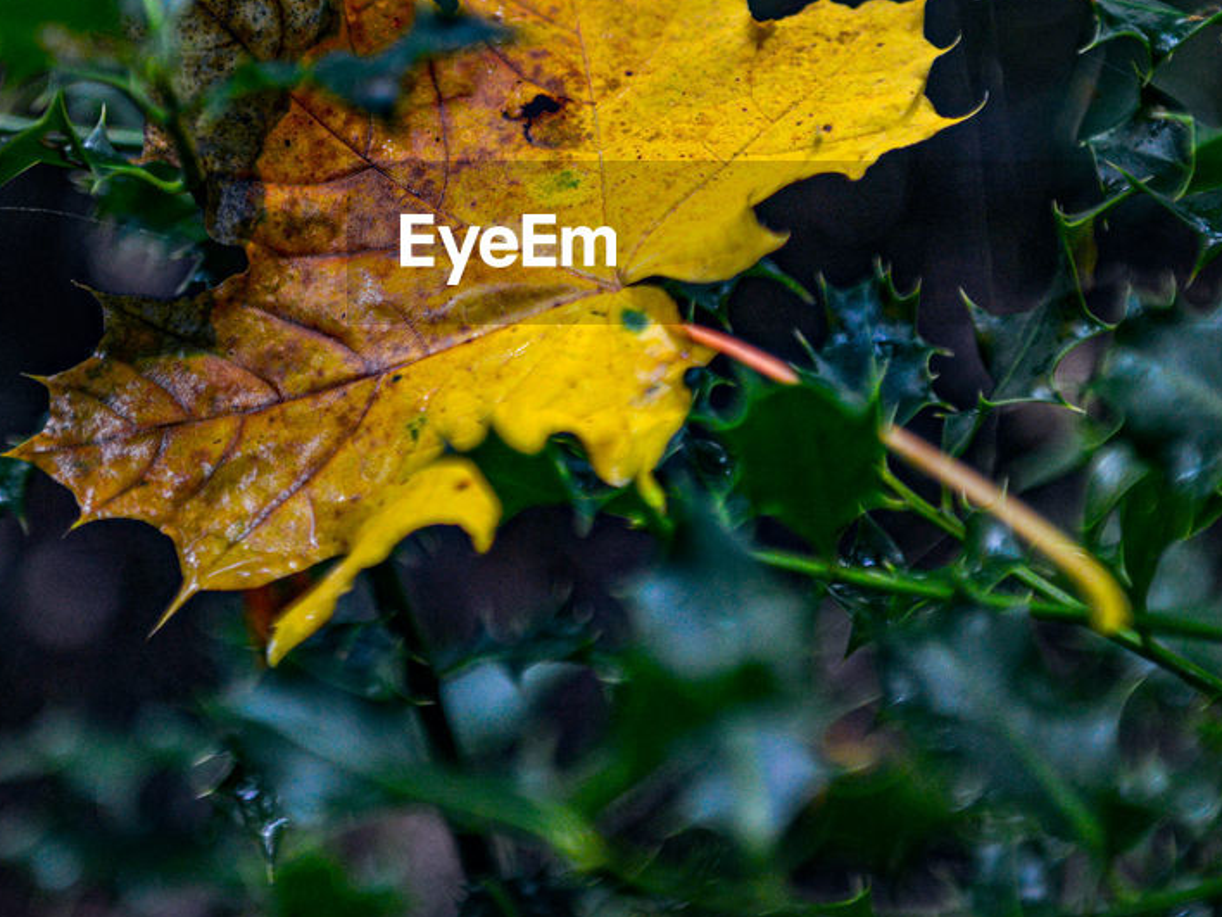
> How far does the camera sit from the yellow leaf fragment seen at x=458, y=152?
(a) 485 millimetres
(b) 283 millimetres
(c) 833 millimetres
b
